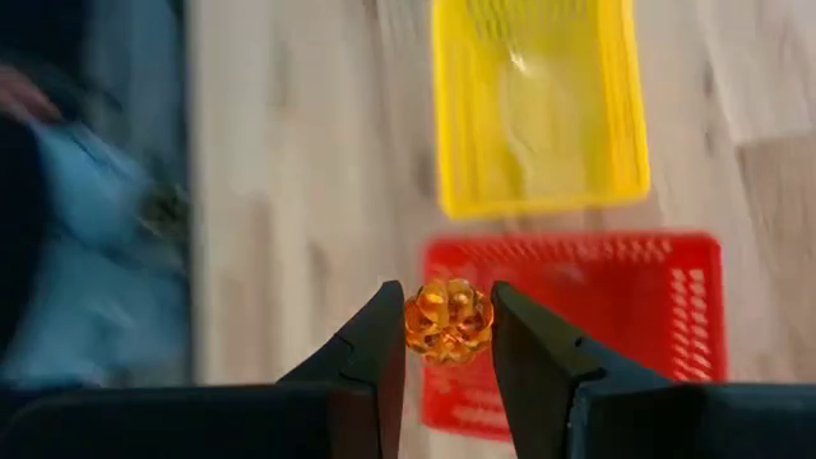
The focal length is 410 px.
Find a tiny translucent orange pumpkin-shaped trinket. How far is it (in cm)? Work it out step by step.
Location: (449, 323)
Endpoints: (449, 278), (449, 364)
Apparent span = 364 - 278 = 86 px
Real span ≈ 2.1 cm
Depth = focal length * real span / apparent span = 410 * 2.1 / 86 = 10.0 cm
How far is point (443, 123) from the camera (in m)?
0.26
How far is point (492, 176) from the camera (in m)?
0.29
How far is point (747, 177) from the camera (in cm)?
23.5
